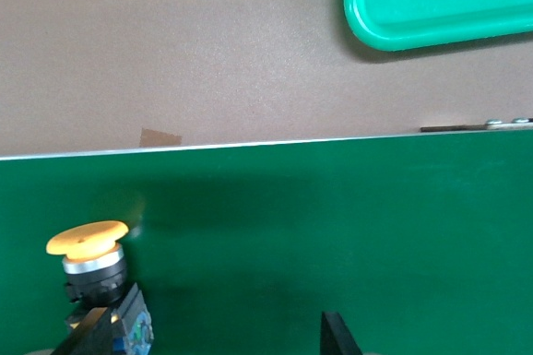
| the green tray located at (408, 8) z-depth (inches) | 9.4 |
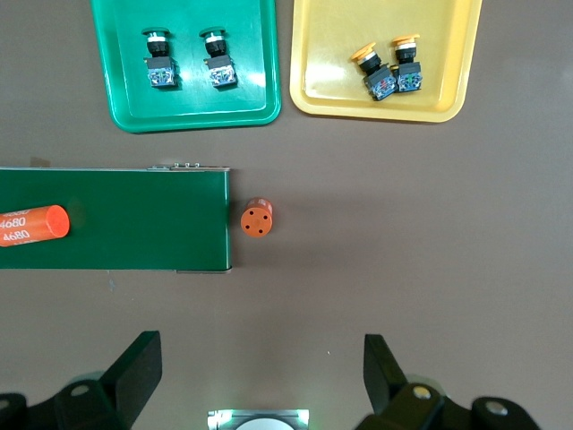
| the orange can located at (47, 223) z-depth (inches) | 18.4 |
